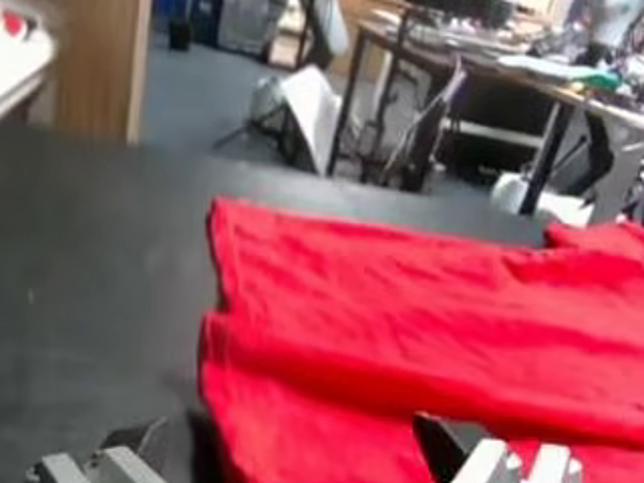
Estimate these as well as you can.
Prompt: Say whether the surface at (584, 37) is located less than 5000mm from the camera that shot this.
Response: Yes

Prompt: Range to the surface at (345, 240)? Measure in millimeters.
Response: ~489mm

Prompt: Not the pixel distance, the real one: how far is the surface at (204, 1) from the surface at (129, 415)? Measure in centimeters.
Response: ~642.0cm

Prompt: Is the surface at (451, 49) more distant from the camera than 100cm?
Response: Yes

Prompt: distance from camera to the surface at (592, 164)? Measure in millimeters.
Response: ~3079mm

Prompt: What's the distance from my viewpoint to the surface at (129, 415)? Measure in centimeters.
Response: ~26.5cm

